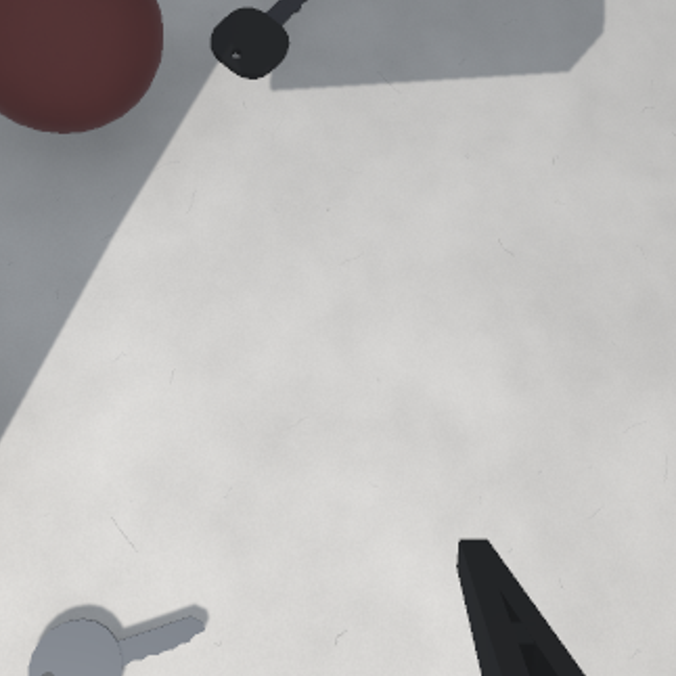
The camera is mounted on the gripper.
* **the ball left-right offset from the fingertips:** left 5.6cm
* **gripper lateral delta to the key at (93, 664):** left 4.5cm
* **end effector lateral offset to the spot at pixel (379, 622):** right 3.6cm
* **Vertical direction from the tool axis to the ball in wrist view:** up
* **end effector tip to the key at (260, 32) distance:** 22.3cm
